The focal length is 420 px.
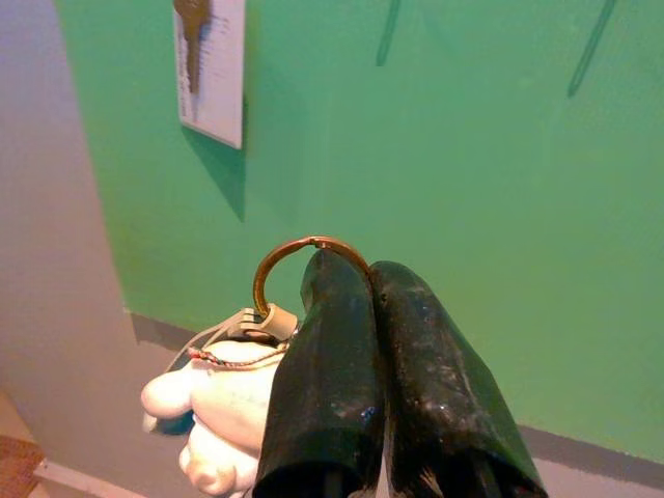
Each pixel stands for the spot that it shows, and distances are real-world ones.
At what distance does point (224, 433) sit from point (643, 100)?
243mm

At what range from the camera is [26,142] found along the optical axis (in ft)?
1.01

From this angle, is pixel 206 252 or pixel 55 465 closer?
pixel 206 252

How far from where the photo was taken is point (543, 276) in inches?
10.62

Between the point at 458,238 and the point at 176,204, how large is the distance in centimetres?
19.4

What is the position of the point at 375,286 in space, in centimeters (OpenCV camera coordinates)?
(0.9, 0.9, 8.6)

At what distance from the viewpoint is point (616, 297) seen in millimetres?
267

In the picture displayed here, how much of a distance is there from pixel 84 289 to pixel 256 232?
0.681 ft

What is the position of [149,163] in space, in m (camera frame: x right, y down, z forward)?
(-0.122, -0.055, 0.283)

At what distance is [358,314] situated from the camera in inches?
2.71

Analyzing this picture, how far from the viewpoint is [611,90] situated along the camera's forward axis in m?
0.21

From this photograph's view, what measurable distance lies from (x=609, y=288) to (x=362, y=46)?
0.701 feet

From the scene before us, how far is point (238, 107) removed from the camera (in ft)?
0.76

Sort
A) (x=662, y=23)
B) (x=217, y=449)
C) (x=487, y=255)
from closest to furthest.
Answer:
(x=217, y=449), (x=662, y=23), (x=487, y=255)

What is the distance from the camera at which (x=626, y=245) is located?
249 millimetres

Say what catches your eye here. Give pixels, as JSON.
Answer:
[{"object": "copper-coloured key ring", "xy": [302, 260]}]

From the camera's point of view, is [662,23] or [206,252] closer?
[662,23]

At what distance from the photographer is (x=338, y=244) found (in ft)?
0.36
